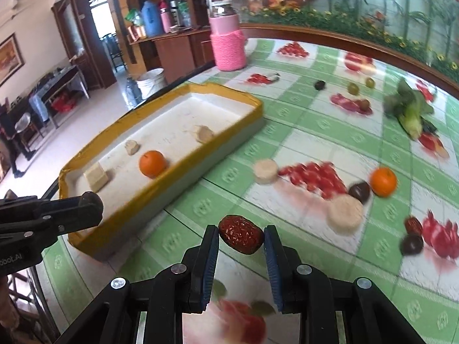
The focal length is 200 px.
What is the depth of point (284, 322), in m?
0.134
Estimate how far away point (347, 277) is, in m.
0.150
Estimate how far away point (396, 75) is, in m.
0.336
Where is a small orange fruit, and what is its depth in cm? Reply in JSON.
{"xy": [383, 181], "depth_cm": 18.1}
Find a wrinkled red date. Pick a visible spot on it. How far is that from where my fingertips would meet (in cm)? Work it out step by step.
Where the fingertips would meet: at (240, 234), depth ≈ 12.9 cm
Wrinkled red date: at (240, 234), depth ≈ 11.5 cm
Ahead = object depth − fingertip depth = 11.5 − 12.9 = -1.4 cm
Right of the fingertips ≈ 0.0 cm
Down from the fingertips ≈ -0.4 cm
Straight-line distance = √(ahead² + right² + down²) = √((-1.4)² + 0.0² + (-0.4)²) = 1.5 cm
